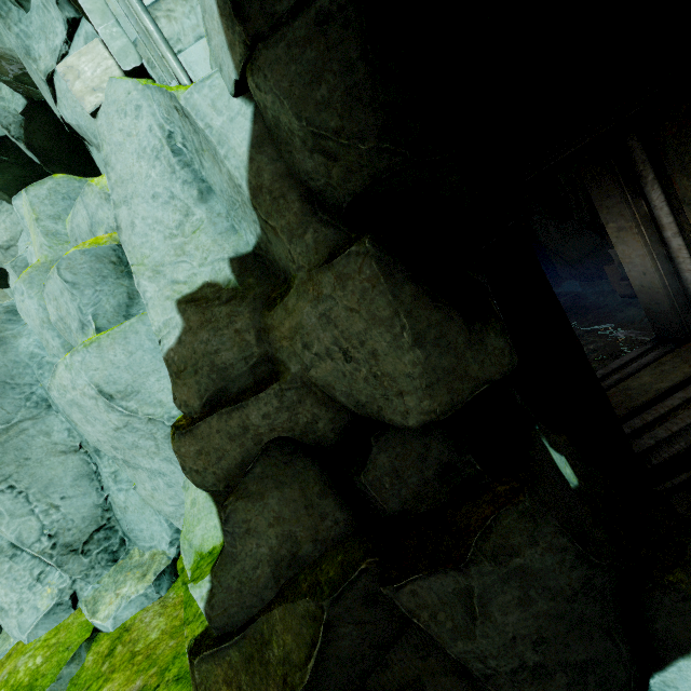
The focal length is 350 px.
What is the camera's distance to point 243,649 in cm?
294

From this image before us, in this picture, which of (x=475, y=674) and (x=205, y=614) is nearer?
(x=475, y=674)

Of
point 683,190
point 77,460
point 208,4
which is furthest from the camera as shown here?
point 77,460

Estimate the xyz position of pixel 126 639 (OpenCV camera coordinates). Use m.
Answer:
(-2.88, 3.88, 4.56)

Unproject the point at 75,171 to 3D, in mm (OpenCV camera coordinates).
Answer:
(-5064, -3265, 6469)

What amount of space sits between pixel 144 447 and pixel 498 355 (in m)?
4.39

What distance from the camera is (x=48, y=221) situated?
5.80m

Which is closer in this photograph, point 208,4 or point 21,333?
point 208,4

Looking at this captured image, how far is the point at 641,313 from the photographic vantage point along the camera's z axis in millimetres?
6551

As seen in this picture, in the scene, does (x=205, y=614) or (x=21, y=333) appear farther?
(x=21, y=333)

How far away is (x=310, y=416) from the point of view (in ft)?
10.2

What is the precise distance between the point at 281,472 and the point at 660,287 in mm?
5911

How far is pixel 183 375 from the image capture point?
3.23 meters

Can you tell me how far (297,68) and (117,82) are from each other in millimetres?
2109

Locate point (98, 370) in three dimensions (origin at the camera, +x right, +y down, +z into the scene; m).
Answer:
(-2.93, 0.30, 4.10)

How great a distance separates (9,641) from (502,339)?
8.70 meters

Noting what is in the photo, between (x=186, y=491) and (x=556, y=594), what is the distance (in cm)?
351

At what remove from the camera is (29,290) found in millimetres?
5449

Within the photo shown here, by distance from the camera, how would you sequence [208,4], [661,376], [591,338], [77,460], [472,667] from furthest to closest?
[591,338], [77,460], [661,376], [472,667], [208,4]

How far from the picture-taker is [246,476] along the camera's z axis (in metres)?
3.11

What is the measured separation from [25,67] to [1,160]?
10.7ft

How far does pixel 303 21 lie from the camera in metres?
2.03

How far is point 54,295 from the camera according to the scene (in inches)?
188
